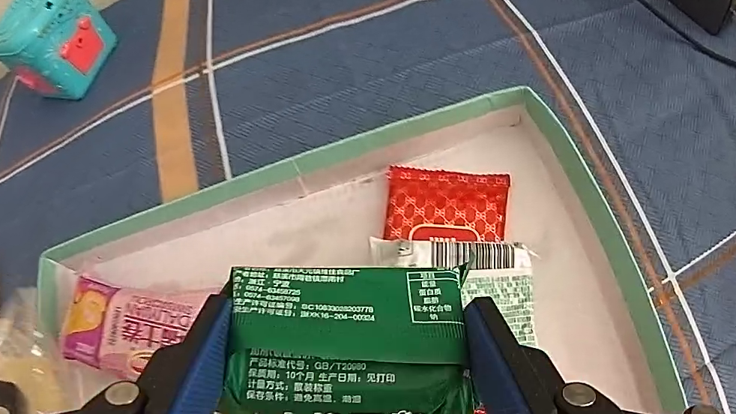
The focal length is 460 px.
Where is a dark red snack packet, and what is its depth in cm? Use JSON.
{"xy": [430, 203], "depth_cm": 21.4}
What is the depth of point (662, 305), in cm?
17.3
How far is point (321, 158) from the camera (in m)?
0.22
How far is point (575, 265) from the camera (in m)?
0.19
